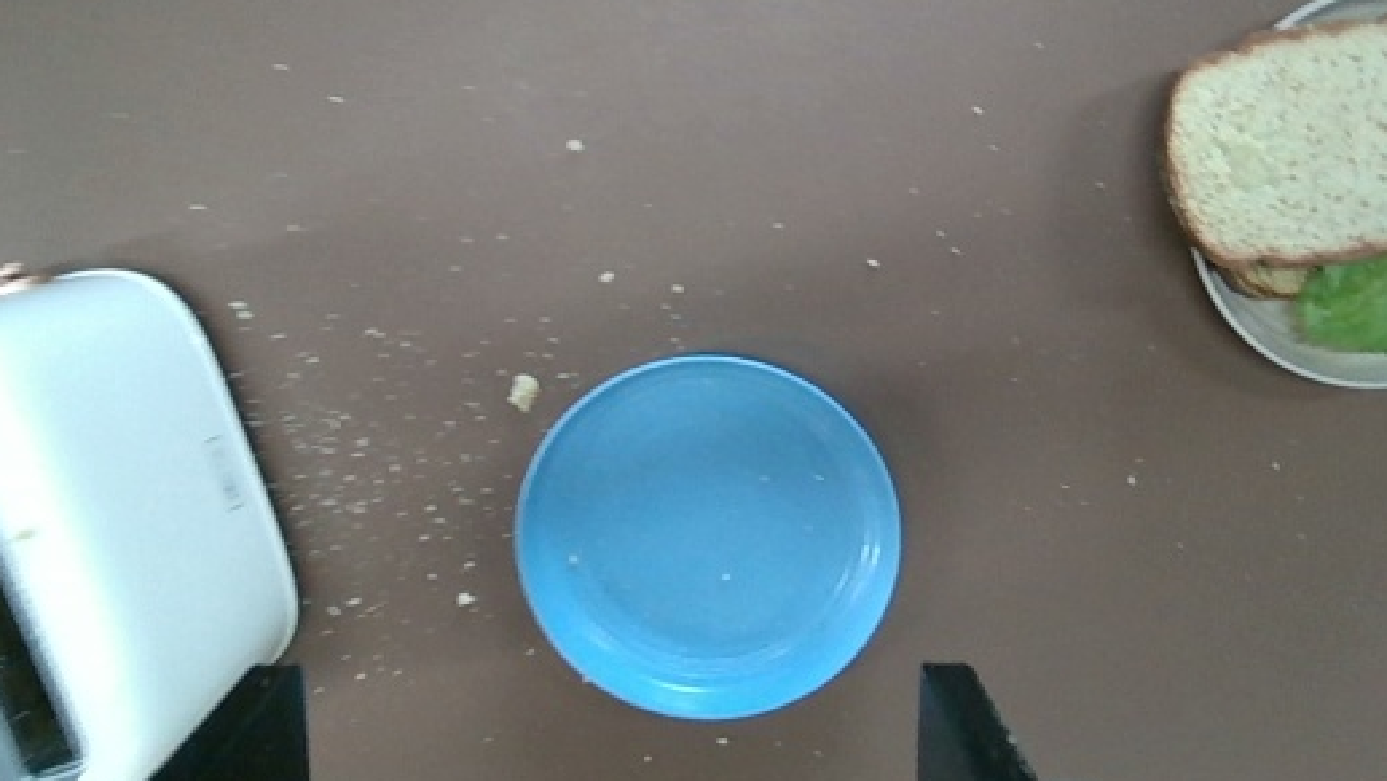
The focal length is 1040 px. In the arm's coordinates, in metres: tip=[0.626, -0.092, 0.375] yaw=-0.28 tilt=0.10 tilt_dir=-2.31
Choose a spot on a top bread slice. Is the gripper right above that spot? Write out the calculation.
Top bread slice: pixel (1326, 140)
Spot straight below the gripper: (693, 286)
Gap right in the picture ≈ 0.290 m
Gap up in the picture ≈ 0.070 m
Picture right, in the arm's axes = (cos(yaw), sin(yaw)) = (cos(-0.28), sin(-0.28)) = (0.961, -0.276)
Picture up, in the arm's axes = (-sin(yaw), cos(yaw)) = (0.276, 0.961)
Move = gap right × picture right + gap up × picture up = 0.290 × (0.961, -0.276) + 0.070 × (0.276, 0.961) = (0.298, -0.013) m
Goal = tip + move = (0.626, -0.092) + (0.298, -0.013) = (0.924, -0.105) m
Distance to move = √(0.298² + (-0.013)²) = 0.298 m
Lined up (within 0.02 m)? 0.298 ≥ 0.02, so no
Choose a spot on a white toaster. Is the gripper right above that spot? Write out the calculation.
White toaster: pixel (57, 575)
Spot straight below the gripper: (693, 286)
Gap right in the picture ≈ -0.242 m
Gap up in the picture ≈ -0.081 m
Picture right, in the arm's axes = (cos(yaw), sin(yaw)) = (cos(-0.28), sin(-0.28)) = (0.961, -0.276)
Picture up, in the arm's axes = (-sin(yaw), cos(yaw)) = (0.276, 0.961)
Move = gap right × picture right + gap up × picture up = -0.242 × (0.961, -0.276) + (-0.081) × (0.276, 0.961) = (-0.255, -0.011) m
Goal = tip + move = (0.626, -0.092) + (-0.255, -0.011) = (0.371, -0.103) m
Distance to move = √((-0.255)² + (-0.011)²) = 0.255 m
Lined up (within 0.02 m)? 0.255 ≥ 0.02, so no
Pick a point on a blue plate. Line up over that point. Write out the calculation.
Blue plate: pixel (706, 508)
Spot straight below the gripper: (693, 286)
Gap right in the picture ≈ 0.005 m
Gap up in the picture ≈ -0.117 m
Picture right, in the arm's axes = (cos(yaw), sin(yaw)) = (cos(-0.28), sin(-0.28)) = (0.961, -0.276)
Picture up, in the arm's axes = (-sin(yaw), cos(yaw)) = (0.276, 0.961)
Move = gap right × picture right + gap up × picture up = 0.005 × (0.961, -0.276) + (-0.117) × (0.276, 0.961) = (-0.027, -0.114) m
Goal = tip + move = (0.626, -0.092) + (-0.027, -0.114) = (0.599, -0.206) m
Distance to move = √((-0.027)² + (-0.114)²) = 0.117 m
Lined up before moving (within 0.02 m)? 0.117 ≥ 0.02, so no
